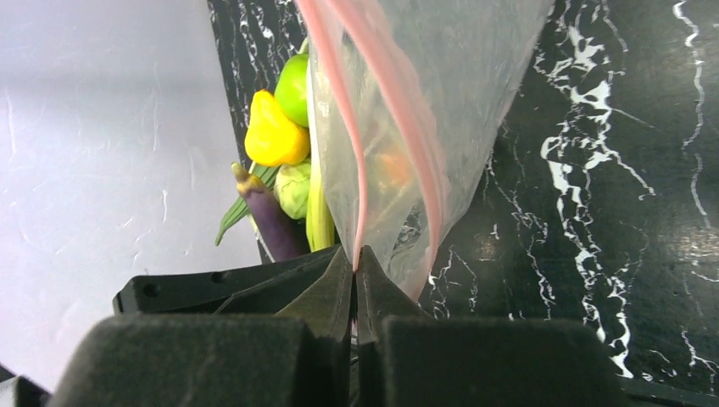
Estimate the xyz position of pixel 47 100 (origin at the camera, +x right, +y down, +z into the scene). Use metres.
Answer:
(-0.483, -0.165, 0.562)

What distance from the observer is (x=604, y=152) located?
0.30 metres

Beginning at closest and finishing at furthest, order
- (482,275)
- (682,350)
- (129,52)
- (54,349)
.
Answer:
(682,350)
(482,275)
(54,349)
(129,52)

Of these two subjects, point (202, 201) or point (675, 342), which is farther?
point (202, 201)

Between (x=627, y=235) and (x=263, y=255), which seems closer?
(x=627, y=235)

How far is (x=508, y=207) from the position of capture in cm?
36.1

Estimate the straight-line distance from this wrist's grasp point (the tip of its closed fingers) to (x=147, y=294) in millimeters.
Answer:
103

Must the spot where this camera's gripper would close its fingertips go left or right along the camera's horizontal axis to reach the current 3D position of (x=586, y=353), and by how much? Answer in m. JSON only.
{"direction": "right", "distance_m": 0.022}

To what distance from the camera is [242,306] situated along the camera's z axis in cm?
19.3

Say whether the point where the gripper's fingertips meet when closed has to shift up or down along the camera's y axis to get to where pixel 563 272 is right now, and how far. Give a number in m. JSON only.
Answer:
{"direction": "down", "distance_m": 0.041}

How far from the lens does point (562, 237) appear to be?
33.1 centimetres

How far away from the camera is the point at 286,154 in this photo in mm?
419

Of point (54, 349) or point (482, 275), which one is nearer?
point (482, 275)

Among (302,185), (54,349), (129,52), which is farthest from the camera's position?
(129,52)

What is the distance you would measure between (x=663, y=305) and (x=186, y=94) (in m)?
0.77

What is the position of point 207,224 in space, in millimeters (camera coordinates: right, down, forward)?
(-297, 33, 712)

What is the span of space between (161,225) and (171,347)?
0.71m

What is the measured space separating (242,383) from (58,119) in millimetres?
726

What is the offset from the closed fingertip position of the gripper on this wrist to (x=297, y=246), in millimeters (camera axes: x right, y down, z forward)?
(-78, 30, 317)

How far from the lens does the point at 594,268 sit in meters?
0.32

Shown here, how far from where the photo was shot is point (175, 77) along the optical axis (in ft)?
2.27

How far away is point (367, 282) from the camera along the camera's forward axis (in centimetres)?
10.6

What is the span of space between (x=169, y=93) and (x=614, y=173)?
706 millimetres

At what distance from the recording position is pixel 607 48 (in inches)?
11.11

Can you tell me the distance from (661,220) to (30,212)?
76.8 centimetres

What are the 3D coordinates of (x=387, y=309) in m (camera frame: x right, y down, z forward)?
(0.007, 0.024, 0.086)

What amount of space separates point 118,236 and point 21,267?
12.6cm
